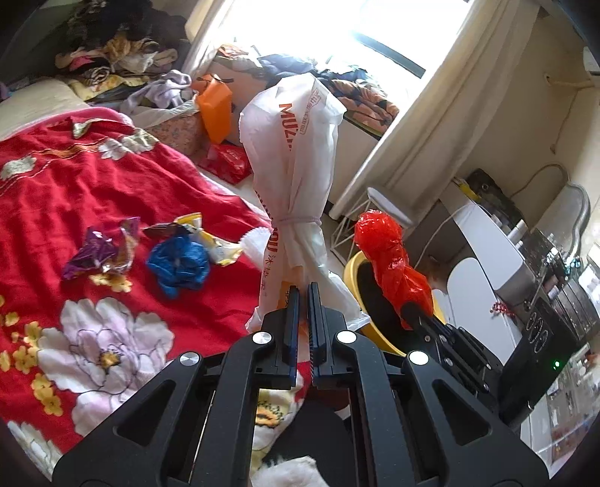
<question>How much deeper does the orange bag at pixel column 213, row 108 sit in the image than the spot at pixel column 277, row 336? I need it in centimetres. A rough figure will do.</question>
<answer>The orange bag at pixel column 213, row 108 sits 109 centimetres further back.</answer>
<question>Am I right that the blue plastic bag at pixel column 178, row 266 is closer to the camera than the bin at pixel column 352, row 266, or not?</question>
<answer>yes</answer>
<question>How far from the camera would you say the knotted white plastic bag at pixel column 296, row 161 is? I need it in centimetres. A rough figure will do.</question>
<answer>It's 11 centimetres away.</answer>
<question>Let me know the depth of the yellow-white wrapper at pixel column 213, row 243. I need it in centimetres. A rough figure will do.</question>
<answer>27 centimetres from the camera.</answer>
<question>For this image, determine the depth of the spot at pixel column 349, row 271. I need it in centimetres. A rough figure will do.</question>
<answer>That's 38 centimetres.</answer>
